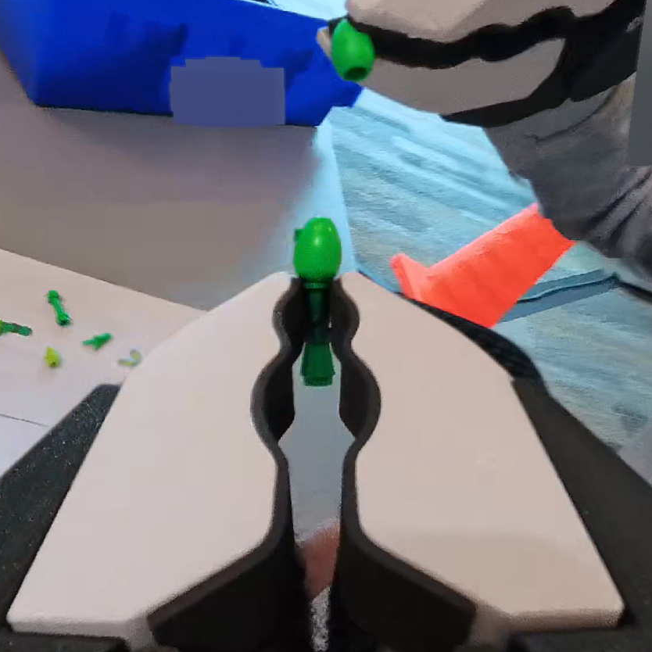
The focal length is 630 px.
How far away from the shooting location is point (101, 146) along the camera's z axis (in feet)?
1.343

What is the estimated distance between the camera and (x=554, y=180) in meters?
0.342

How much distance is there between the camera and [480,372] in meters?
0.097

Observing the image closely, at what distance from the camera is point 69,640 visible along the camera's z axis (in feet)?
0.205

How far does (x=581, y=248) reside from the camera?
8.716ft

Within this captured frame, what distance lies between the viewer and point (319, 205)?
48.1cm

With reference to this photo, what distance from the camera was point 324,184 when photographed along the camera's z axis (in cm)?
51.1

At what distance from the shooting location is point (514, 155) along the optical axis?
324mm
